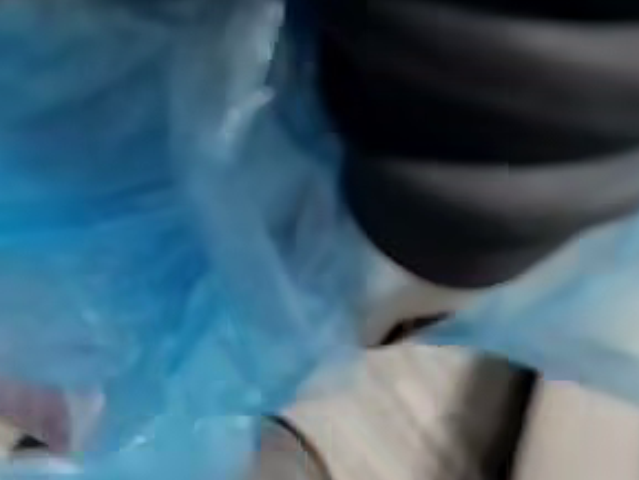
**Question:** Say the depth of pixel column 211, row 124. (Unit: cm) A rough figure will do.
**Answer:** Somewhere near 7 cm.

**Question:** Taking depth into account, what's the distance between pixel column 266, row 45 and pixel column 211, row 124, in cm? A rough figure will do.
**Answer:** 1 cm or so.

**Question:** Say the depth of pixel column 536, row 467. (Unit: cm) A rough figure will do.
**Answer:** Maybe 72 cm.

**Question:** Camera-to-pixel column 385, row 257 range, in cm? A rough figure will do.
**Answer:** Roughly 7 cm.

**Question:** If I'm looking through this camera, how far away is pixel column 454, row 295, in cm? A rough figure will do.
**Answer:** Pixel column 454, row 295 sits about 8 cm away.

